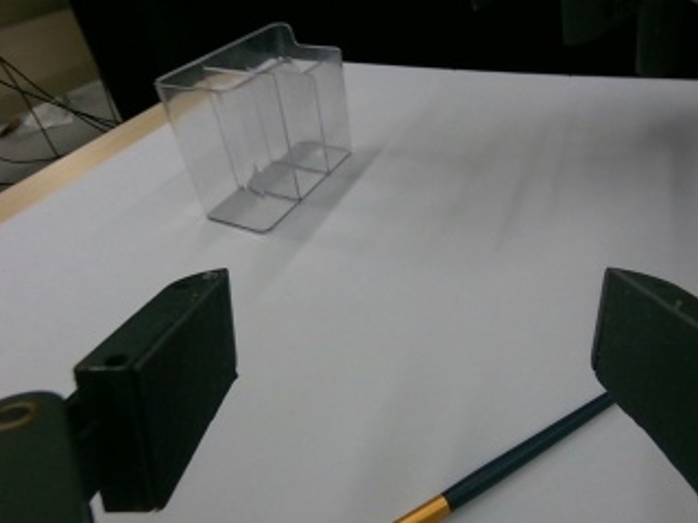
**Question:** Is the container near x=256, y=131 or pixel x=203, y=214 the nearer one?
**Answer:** container near x=256, y=131

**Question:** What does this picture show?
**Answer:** A robot gripper's two dark jaws are open over a white tabletop that holds a clear divided box and a thin dark stick with a gold-coloured section.

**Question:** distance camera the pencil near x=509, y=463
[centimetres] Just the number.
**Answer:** 19

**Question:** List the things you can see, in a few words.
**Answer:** Clear divided box, dark stick, gripper jaws, white tabletop, cables

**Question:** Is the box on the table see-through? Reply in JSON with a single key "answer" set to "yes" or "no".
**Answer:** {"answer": "yes"}

